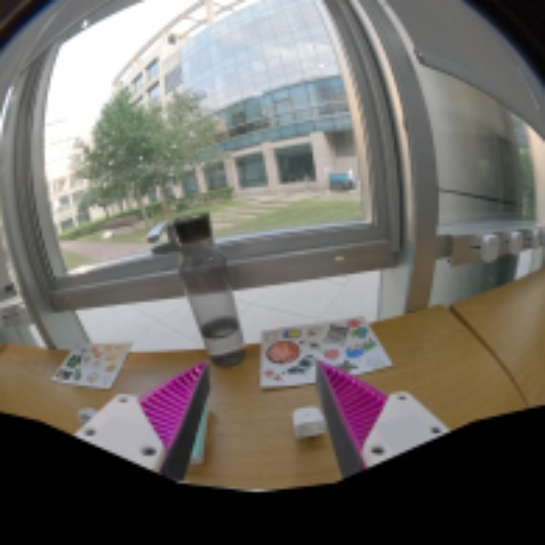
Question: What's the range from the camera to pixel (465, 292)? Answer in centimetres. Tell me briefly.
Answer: Roughly 63.0cm.

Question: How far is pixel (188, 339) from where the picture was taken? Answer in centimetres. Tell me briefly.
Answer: Roughly 217.3cm from the viewpoint.

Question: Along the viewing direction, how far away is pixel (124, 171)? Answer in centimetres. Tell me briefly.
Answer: Roughly 44.3cm.

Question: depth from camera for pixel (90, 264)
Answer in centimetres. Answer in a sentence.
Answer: Its depth is about 51.6cm.

